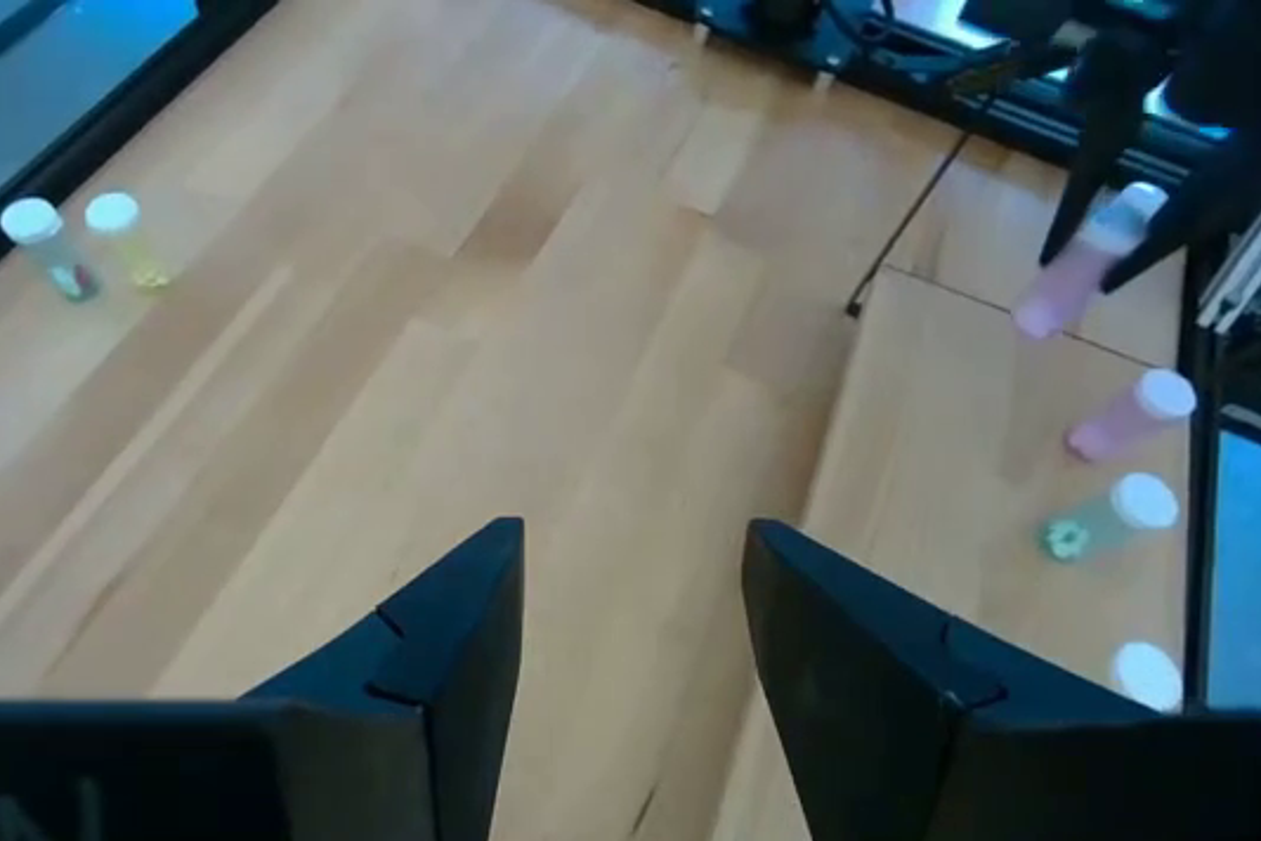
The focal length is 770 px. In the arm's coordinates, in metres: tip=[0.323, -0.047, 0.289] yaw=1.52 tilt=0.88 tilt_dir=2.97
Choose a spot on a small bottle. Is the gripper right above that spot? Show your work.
Small bottle: at (1063, 287)
Spot straight below the gripper: (501, 780)
Offset right in the image ~ 0.222 m
Offset up in the image ~ 0.179 m
Image right, in the arm's axes = (cos(yaw), sin(yaw)) = (cos(1.52), sin(1.52)) = (0.051, 0.999)
Image up, in the arm's axes = (-sin(yaw), cos(yaw)) = (-0.999, 0.051)
Move = offset right * image right + offset up * image up = 0.222 * (0.051, 0.999) + 0.179 * (-0.999, 0.051) = (-0.167, 0.231) m
Target = tip + move = (0.323, -0.047) + (-0.167, 0.231) = (0.156, 0.184) m
Distance to move = sqrt((-0.167)**2 + 0.231**2) = 0.285 m
Lined up (within 0.02 m)? 0.285 >= 0.02, so no
